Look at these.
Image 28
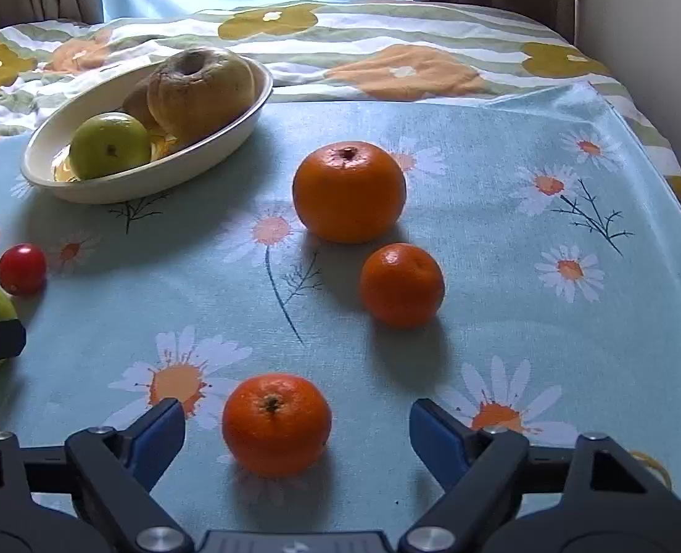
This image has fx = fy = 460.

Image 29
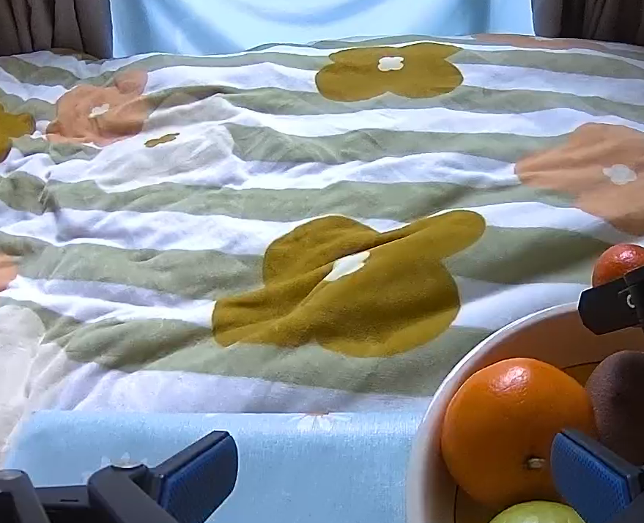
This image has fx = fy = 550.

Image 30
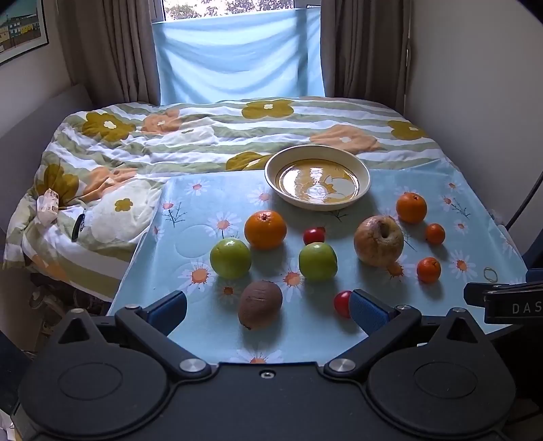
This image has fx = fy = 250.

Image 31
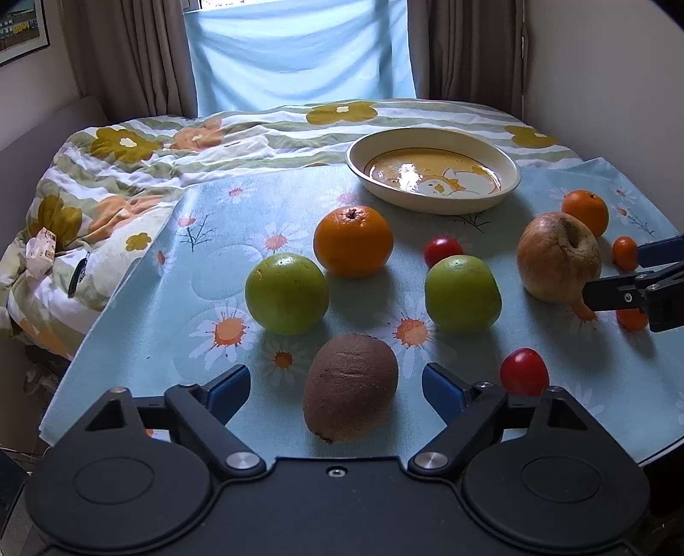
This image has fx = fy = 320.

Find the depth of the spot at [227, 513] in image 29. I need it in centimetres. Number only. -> 22.6
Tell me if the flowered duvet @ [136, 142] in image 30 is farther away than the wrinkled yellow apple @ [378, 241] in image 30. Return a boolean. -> true
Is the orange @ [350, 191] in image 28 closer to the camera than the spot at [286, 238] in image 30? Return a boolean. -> true
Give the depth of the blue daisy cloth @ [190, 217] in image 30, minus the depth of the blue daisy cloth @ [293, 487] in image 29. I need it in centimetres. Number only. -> 21.1
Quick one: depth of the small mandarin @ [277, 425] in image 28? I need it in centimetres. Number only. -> 14.5
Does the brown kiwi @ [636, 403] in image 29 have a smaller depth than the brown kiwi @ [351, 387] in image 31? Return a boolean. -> false
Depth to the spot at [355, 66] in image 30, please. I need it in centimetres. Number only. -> 126.1
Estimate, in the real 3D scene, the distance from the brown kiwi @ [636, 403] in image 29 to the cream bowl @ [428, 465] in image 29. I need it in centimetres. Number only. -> 9.1
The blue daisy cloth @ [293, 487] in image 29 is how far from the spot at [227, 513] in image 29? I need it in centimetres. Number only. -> 3.3
